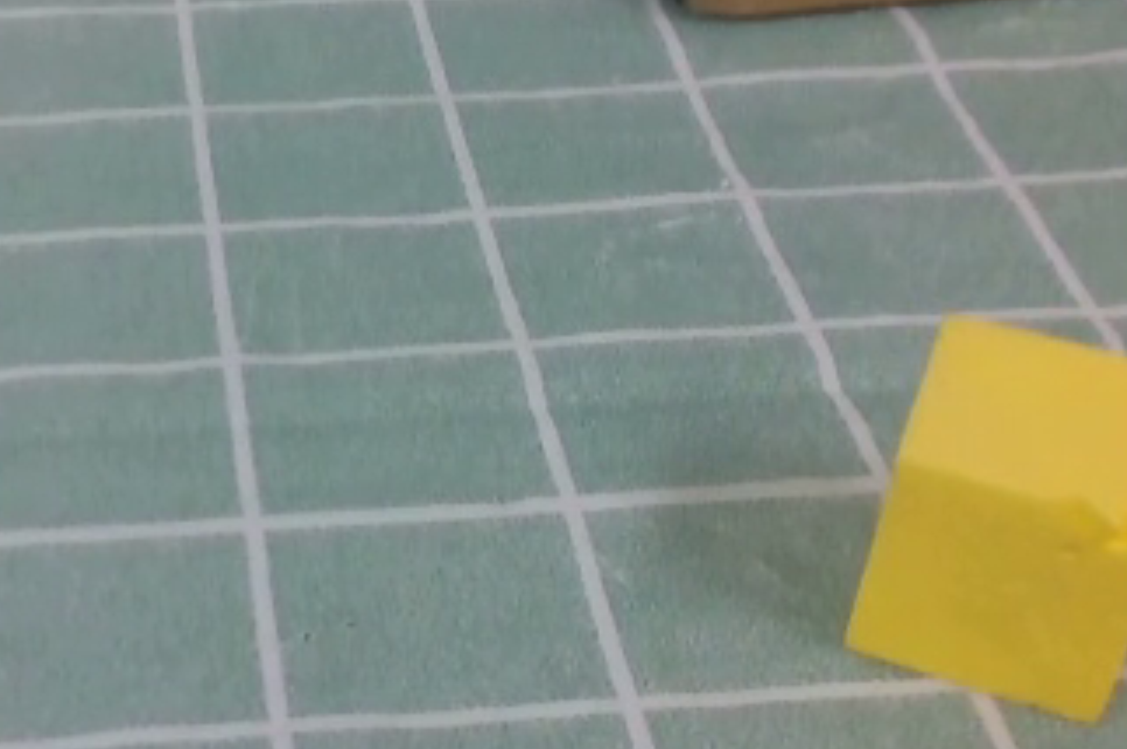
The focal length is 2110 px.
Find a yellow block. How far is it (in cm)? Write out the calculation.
Location: (1027, 533)
Endpoints: (981, 689), (1079, 345)
Size in the image = √((1079 − 981)² + (689 − 345)²) = 358 px
Real size ≈ 4.9 cm
Depth = focal length × real size / size in the image = 2110 × 4.9 / 358 = 28.9 cm
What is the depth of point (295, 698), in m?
0.294
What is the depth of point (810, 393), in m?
0.342
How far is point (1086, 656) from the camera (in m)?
0.282
